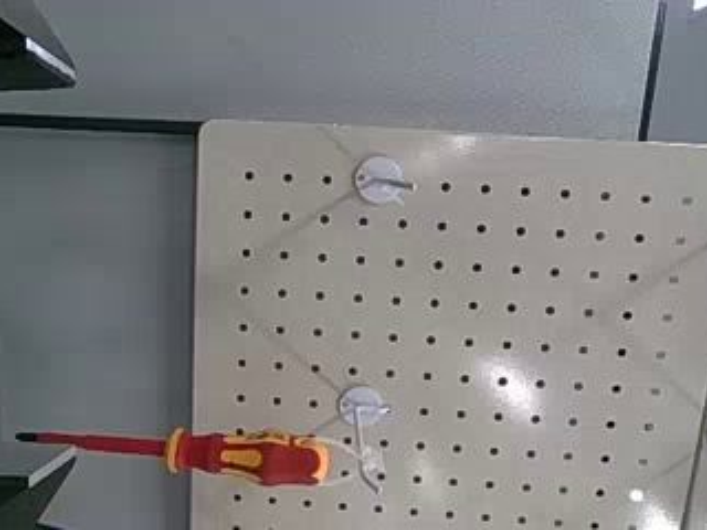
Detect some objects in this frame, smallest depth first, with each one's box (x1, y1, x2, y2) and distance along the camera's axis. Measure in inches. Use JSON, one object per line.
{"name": "white metal hook", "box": [354, 157, 418, 205], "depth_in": 13.7}
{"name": "white metal hook", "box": [338, 386, 391, 495], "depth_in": 14.7}

